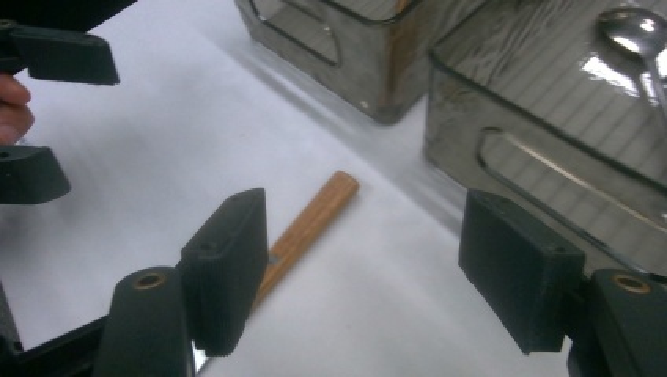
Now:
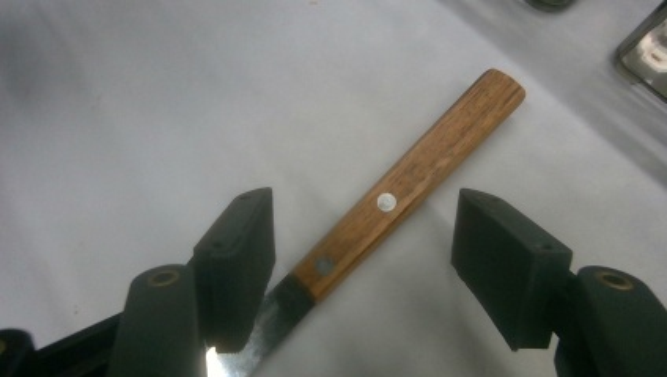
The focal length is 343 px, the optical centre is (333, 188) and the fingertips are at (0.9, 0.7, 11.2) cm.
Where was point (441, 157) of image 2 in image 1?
[305, 229]
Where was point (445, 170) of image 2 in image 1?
[309, 237]
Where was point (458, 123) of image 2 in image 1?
[317, 207]
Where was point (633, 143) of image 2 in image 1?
[435, 205]
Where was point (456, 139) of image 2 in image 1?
[315, 217]
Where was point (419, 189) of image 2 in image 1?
[291, 250]
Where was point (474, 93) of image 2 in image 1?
[326, 187]
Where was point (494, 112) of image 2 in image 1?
[338, 197]
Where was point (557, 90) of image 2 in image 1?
[390, 175]
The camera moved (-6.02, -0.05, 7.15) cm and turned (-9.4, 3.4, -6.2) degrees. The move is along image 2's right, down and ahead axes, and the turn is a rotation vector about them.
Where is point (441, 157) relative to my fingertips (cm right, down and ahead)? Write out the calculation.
Same point in image 1: (305, 229)
Lens distortion: small
Corrected for the turn = (305, 229) rotated by (9.4, -3.4, 6.2) degrees = (283, 168)
Parallax in x = 283 - 441 = -158 px
Pixels from centre = 283 - 333 = -50 px
Depth = (focal length * move right - pixels from centre * move ahead) / parallax = (343 * (-6.02) - (-50) * 7.15) / (-158) = (-2064.86 - (-357.5)) / (-158) = -1707.36 / (-158) = 10.8 cm
Right of the camera = (x - centre x) * depth / focal length = (441 - 333) * 10.8 / 343 = 3.4 cm
Down from the camera = (y - centre y) * depth / focal length = (157 - 188) * 10.8 / 343 = -1.0 cm
From the fingertips = (right, down, depth) - fingertips = (3.4, -1.0, 10.8) - (0.9, 0.7, 11.2) = (2.5, -1.7, -0.4) cm
Between the fingers? maybe
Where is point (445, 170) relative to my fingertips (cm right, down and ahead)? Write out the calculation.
Same point in image 1: (309, 237)
Lens distortion: small
Corrected for the turn = (309, 237) rotated by (9.4, -3.4, 6.2) degrees = (287, 177)
Parallax in x = 287 - 445 = -158 px
Pixels from centre = 287 - 333 = -46 px
Depth = (focal length * move right - pixels from centre * move ahead) / parallax = (343 * (-6.02) - (-46) * 7.15) / (-158) = (-2064.86 - (-328.9)) / (-158) = -1735.96 / (-158) = 11.0 cm
Right of the camera = (x - centre x) * depth / focal length = (445 - 333) * 11.0 / 343 = 3.6 cm
Down from the camera = (y - centre y) * depth / focal length = (170 - 188) * 11.0 / 343 = -0.6 cm
From the fingertips = (right, down, depth) - fingertips = (3.6, -0.6, 11.0) - (0.9, 0.7, 11.2) = (2.7, -1.3, -0.2) cm
Between the fingers? maybe
